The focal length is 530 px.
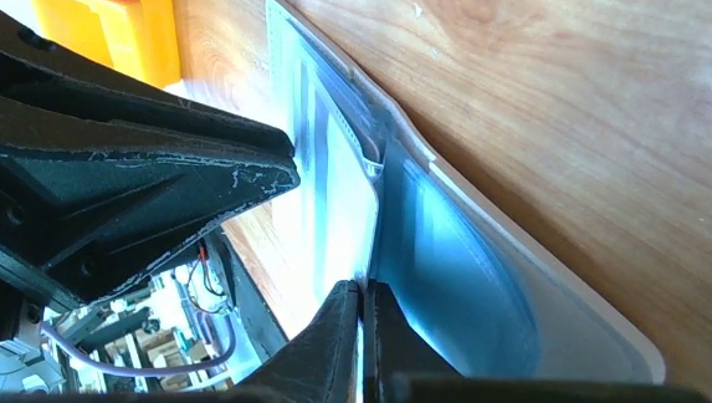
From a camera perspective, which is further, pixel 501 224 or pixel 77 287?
pixel 77 287

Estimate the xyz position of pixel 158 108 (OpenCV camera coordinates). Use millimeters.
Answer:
(-58, -27, 160)

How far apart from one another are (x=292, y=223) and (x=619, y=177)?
0.586 ft

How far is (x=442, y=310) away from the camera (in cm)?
12.6

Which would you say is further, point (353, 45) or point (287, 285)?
point (287, 285)

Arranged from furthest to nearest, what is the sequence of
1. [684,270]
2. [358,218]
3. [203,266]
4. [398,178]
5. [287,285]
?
[203,266]
[287,285]
[358,218]
[398,178]
[684,270]

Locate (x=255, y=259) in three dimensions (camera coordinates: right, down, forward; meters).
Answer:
(-0.072, 0.042, 0.381)

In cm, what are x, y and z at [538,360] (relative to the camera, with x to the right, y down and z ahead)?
(3.6, 3.1, 10.2)

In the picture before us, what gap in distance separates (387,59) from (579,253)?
0.213ft

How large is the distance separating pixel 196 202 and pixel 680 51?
138 millimetres

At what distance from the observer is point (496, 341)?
11.1 cm

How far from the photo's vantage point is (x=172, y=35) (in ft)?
1.17

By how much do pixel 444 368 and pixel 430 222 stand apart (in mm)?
45

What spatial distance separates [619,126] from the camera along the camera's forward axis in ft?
0.25

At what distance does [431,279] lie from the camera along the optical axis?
5.02 inches

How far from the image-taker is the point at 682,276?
7.5 cm

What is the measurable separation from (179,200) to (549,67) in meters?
0.12

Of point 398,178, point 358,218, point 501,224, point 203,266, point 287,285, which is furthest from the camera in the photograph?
point 203,266

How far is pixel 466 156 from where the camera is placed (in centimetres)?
11.2

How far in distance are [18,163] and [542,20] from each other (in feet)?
0.43

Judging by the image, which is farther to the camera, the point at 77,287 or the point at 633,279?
the point at 77,287

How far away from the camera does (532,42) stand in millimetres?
87

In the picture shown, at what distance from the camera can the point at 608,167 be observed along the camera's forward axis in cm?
8.0
